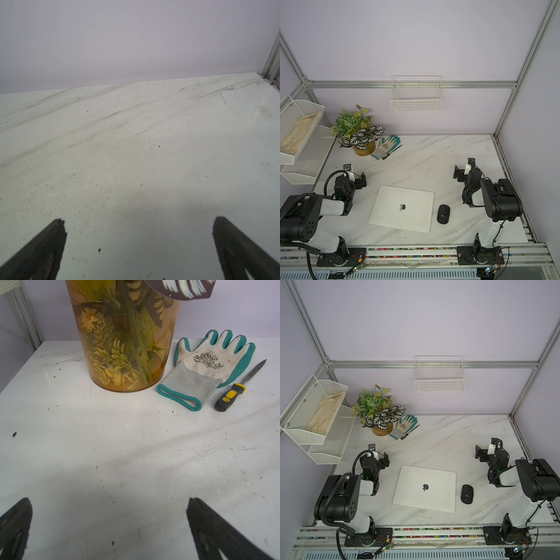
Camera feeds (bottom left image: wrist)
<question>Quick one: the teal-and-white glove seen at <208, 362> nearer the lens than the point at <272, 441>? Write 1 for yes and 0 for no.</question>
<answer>0</answer>
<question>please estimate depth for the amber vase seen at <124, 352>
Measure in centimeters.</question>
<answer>21.4 centimeters</answer>
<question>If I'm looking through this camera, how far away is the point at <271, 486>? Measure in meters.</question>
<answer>0.179 meters</answer>
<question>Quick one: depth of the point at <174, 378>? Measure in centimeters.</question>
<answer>26.6 centimeters</answer>
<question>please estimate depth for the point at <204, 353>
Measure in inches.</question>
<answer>12.0 inches</answer>
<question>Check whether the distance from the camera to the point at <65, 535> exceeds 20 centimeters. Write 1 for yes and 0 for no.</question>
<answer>0</answer>
